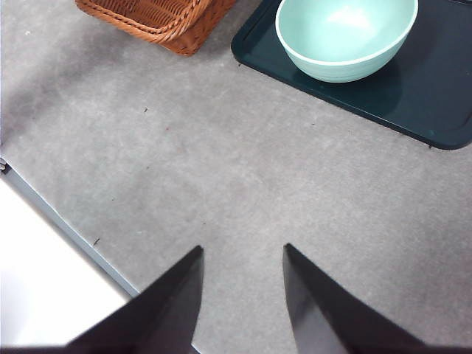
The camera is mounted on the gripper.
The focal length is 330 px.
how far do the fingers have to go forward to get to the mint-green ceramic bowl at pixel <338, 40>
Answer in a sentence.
That'd be 269 millimetres.
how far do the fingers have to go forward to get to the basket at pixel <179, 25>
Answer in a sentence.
That'd be 270 millimetres.
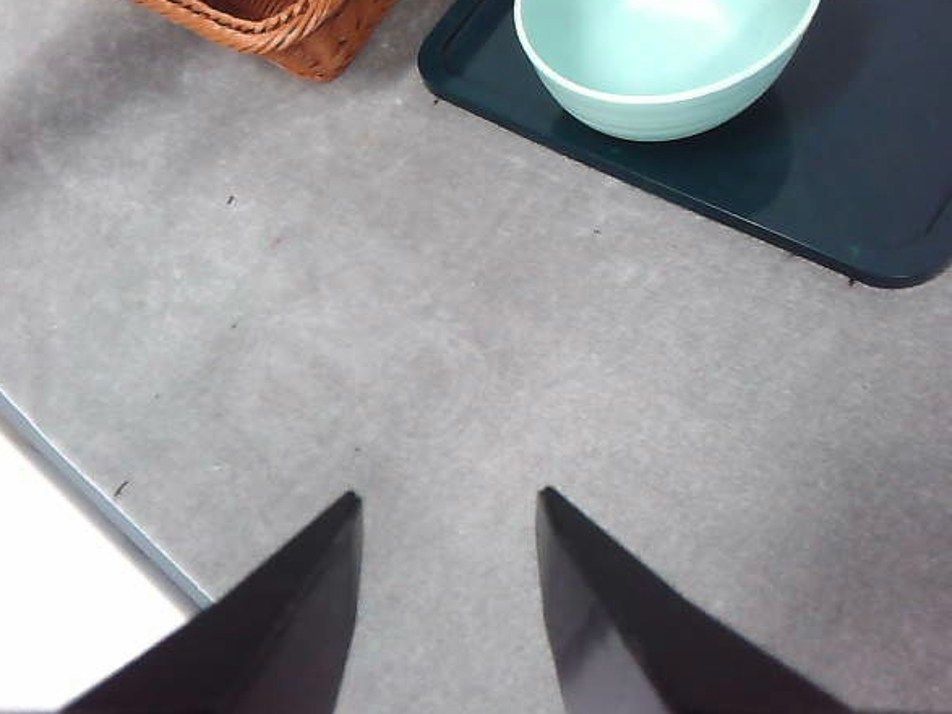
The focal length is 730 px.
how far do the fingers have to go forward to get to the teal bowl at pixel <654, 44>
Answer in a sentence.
That'd be 271 millimetres.
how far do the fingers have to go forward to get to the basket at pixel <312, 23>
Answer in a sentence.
That'd be 270 millimetres.
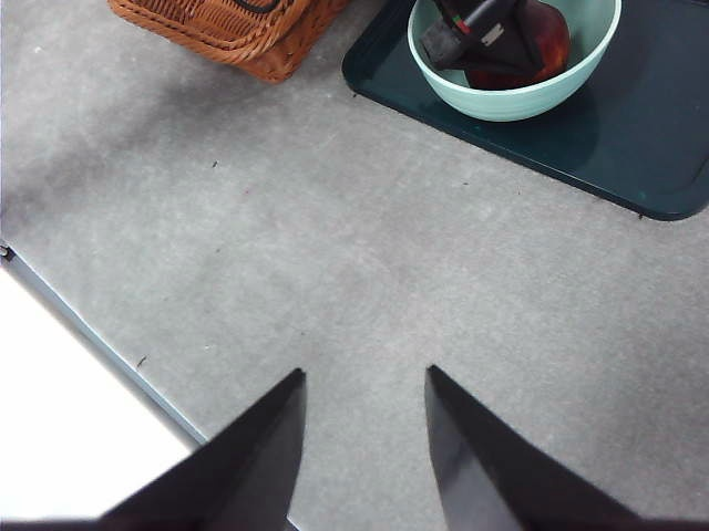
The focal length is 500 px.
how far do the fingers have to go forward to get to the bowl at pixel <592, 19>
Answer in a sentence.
That'd be 227 millimetres.
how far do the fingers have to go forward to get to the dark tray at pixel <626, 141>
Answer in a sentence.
That'd be 204 millimetres.
